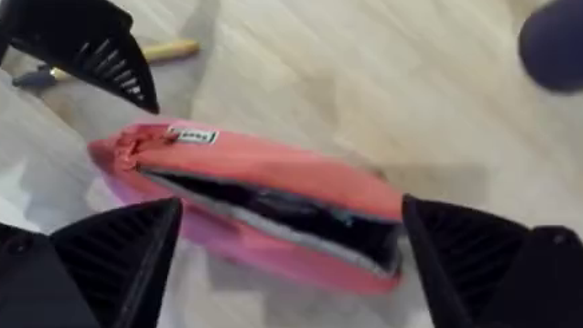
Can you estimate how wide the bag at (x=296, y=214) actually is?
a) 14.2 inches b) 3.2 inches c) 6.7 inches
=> b
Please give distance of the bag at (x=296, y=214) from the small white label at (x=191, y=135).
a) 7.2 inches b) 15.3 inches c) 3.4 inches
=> c
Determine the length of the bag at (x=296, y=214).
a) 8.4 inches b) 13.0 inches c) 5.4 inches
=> a
